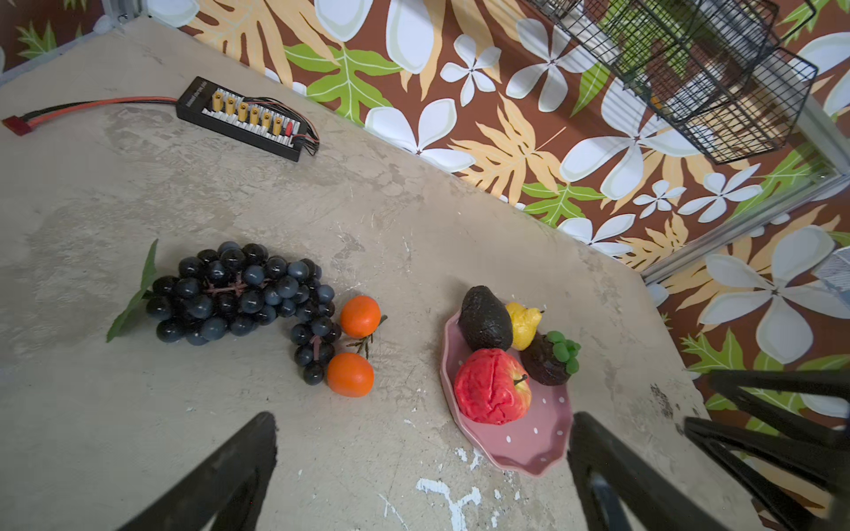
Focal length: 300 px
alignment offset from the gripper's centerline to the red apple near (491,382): Right by 0.068 metres; down by 0.136 metres
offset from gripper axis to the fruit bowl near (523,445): Right by 0.118 metres; down by 0.239 metres
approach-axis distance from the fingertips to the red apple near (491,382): 0.145 metres
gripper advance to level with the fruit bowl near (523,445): 0.154 metres
